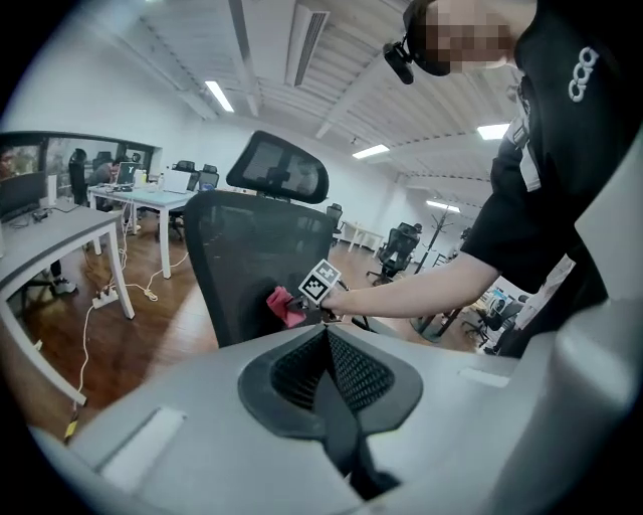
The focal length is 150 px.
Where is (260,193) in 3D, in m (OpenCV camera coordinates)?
(-0.170, -0.173, 0.394)

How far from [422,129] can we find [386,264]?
2.45 metres

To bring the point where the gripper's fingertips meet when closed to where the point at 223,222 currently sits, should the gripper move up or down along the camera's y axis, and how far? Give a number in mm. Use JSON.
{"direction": "up", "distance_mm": 128}

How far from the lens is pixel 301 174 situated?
42.8cm

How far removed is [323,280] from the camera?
0.35m

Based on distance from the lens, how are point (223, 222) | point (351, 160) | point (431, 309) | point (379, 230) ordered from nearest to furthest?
point (431, 309)
point (223, 222)
point (351, 160)
point (379, 230)

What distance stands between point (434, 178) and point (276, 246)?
186.76 inches

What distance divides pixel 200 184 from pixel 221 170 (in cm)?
86.2

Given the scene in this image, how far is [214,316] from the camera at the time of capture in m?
0.31

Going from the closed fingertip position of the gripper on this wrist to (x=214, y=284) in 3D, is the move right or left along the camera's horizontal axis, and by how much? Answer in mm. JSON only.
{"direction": "left", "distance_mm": 254}

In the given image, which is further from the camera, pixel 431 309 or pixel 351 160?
pixel 351 160

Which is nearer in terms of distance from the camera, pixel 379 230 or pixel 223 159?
pixel 223 159

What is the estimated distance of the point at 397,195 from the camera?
426.6cm

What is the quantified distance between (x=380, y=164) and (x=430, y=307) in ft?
15.44

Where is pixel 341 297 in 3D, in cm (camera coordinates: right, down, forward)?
(4.7, 10.2, 36.0)

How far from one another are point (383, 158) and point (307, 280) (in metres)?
4.15

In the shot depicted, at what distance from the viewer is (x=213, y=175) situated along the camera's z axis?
8.319ft

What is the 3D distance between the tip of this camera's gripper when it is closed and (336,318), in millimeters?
298

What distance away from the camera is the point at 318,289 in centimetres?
35.7

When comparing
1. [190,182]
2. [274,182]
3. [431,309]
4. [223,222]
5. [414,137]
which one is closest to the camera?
[431,309]

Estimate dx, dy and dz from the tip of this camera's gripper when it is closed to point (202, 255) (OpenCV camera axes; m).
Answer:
(-0.266, -0.052, 0.171)

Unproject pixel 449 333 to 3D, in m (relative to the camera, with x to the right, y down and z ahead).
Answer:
(1.959, 1.198, 1.772)

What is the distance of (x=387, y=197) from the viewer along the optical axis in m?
4.25

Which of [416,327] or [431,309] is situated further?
[416,327]

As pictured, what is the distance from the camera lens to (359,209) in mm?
4235

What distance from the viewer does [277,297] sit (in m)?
0.43

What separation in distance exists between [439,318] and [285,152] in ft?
9.90
